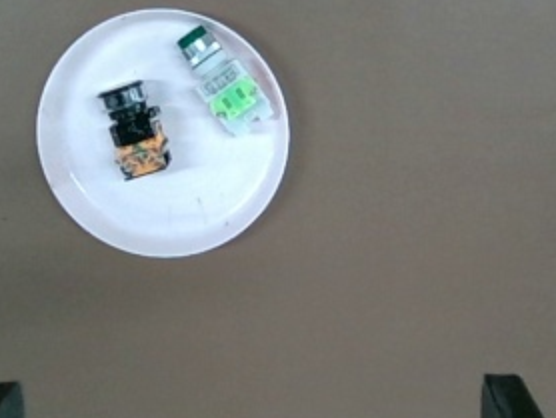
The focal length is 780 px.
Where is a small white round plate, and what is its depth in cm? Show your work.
Position in the image: (177, 213)
Opposite edges: (74, 44), (250, 220)
Apparent size = √((250 − 74)² + (220 − 44)²) = 249 px
Actual size ≈ 18.4 cm
Distance from the camera = focal length × actual size ÷ apparent size = 780 × 18.4 ÷ 249 = 57.6 cm
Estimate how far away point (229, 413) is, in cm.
61.4
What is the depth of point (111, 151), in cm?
58.5
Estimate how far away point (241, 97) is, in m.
0.556
